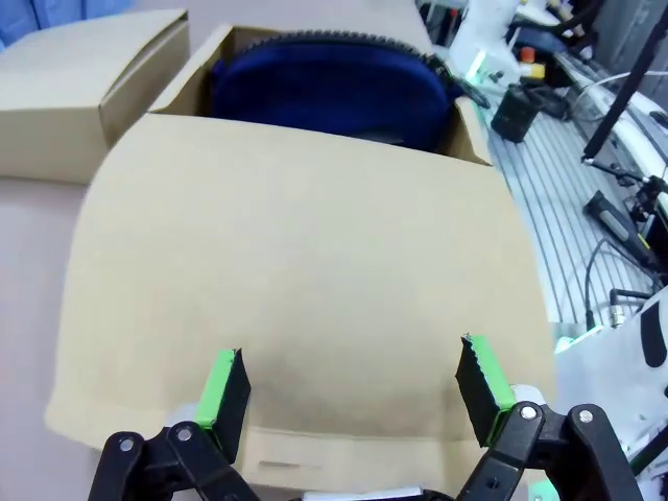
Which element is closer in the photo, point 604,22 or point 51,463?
point 51,463

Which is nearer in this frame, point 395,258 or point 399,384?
point 399,384

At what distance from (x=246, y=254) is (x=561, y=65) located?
45.85 inches

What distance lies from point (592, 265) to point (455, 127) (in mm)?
429

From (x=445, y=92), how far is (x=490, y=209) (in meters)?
0.14

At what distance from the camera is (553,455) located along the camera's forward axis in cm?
8.4

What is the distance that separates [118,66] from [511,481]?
0.35 metres

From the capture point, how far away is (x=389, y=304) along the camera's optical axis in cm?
16.6

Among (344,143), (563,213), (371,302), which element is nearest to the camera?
(371,302)

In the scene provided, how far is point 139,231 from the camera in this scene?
0.17 m

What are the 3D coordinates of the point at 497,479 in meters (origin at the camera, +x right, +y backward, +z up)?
(0.035, -0.067, -0.049)

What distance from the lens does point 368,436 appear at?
133 millimetres

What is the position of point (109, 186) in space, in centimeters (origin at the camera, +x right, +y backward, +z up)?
(-12.5, -18.2, 3.9)

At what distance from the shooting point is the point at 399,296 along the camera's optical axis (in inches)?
6.66

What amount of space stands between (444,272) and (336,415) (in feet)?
0.28

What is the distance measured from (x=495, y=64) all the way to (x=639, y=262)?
1.802 ft

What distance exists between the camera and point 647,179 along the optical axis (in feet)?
1.90

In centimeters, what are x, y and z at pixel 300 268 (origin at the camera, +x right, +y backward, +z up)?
(-1.5, -17.2, -0.6)

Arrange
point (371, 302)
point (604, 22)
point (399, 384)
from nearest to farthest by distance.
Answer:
1. point (399, 384)
2. point (371, 302)
3. point (604, 22)

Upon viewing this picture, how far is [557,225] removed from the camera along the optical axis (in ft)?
1.88

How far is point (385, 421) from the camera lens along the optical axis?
0.14m

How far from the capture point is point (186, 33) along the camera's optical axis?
13.05 inches

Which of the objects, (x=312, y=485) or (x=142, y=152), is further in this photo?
(x=142, y=152)
